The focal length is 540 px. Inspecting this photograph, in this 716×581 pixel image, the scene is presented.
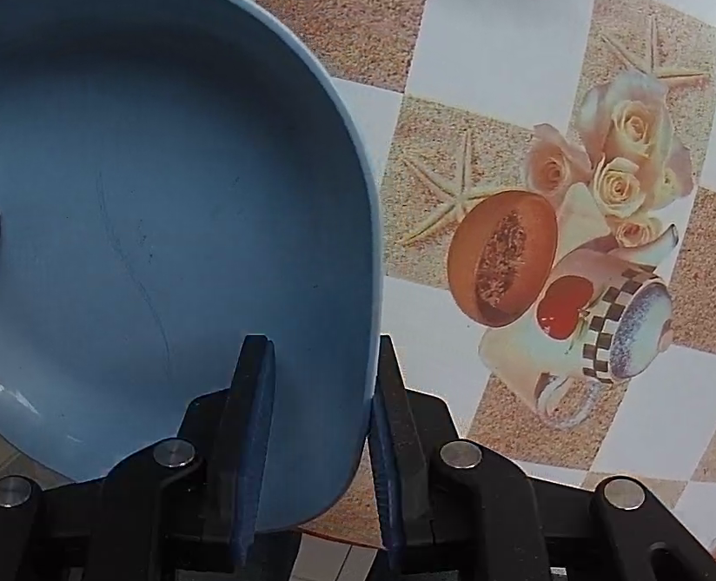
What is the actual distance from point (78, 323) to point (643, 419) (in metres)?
0.238

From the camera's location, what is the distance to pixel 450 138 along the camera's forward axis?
0.645ft

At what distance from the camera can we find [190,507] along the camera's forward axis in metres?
0.072

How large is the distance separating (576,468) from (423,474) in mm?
190

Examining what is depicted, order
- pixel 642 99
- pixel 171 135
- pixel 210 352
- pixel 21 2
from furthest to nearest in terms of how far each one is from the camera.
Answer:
1. pixel 642 99
2. pixel 210 352
3. pixel 171 135
4. pixel 21 2

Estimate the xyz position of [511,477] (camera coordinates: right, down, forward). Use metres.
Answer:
(0.024, 0.029, 0.077)

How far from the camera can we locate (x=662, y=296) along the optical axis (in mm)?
208

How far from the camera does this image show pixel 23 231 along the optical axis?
0.131 metres

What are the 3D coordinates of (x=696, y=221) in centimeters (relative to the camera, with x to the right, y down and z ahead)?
(14.6, -2.4, 19.7)

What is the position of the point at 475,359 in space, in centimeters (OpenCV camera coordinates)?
(4.9, 3.0, 22.1)

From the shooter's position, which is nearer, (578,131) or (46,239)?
(46,239)

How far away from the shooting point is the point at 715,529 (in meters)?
0.245

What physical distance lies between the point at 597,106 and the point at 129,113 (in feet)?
0.558

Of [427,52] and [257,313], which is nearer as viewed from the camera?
[257,313]

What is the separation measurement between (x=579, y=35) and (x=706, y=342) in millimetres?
150

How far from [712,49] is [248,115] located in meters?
0.197

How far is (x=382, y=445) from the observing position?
0.090m

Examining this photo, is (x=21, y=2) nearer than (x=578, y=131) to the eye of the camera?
Yes

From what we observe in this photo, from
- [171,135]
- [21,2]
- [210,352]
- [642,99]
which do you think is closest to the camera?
[21,2]

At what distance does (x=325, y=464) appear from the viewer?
12.6 cm

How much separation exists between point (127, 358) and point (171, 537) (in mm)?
89

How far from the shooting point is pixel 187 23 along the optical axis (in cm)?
9.2

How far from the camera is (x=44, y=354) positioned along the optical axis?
144 millimetres
